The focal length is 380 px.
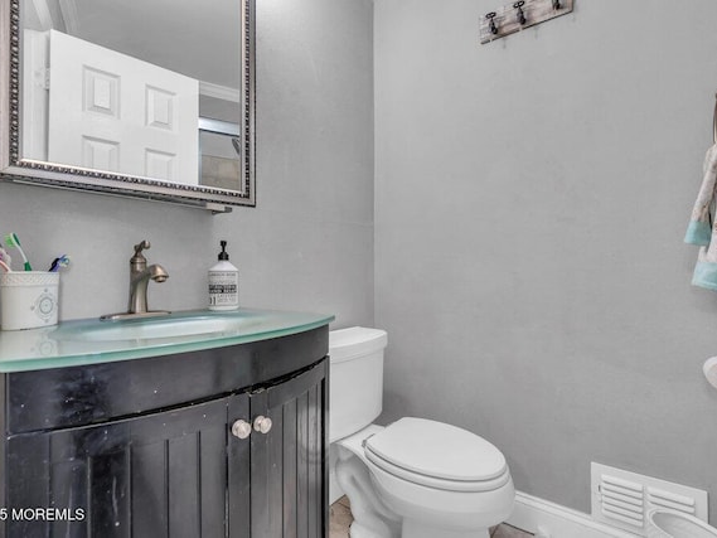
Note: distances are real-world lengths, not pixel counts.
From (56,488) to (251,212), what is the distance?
0.99 m

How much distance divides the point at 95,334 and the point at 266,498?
51cm

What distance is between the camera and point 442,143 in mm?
1739

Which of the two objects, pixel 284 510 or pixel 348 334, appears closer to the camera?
pixel 284 510

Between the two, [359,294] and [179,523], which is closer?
[179,523]

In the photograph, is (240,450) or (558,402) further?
(558,402)

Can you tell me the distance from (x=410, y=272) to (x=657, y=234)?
0.95 meters

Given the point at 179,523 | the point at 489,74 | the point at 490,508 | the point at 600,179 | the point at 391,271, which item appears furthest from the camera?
the point at 391,271

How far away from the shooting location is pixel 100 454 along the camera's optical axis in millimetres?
603

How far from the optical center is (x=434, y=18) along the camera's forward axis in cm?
177

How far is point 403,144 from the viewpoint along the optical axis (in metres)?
1.87

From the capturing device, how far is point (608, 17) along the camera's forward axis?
1329 mm

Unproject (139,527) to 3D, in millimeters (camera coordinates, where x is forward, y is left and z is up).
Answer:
(635, 362, -427)

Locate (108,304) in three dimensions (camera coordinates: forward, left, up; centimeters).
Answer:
(107, 69, -10)

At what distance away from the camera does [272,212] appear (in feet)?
4.88

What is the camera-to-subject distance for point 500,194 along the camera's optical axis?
1.57 metres

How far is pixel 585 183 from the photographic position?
1371mm

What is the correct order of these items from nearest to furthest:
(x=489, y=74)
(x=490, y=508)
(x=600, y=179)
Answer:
1. (x=490, y=508)
2. (x=600, y=179)
3. (x=489, y=74)

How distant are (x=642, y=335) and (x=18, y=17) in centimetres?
195

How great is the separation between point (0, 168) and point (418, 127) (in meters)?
1.52

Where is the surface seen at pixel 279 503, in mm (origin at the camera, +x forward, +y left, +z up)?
(843, 174, -516)

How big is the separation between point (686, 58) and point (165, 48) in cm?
162

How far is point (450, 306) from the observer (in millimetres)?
1709
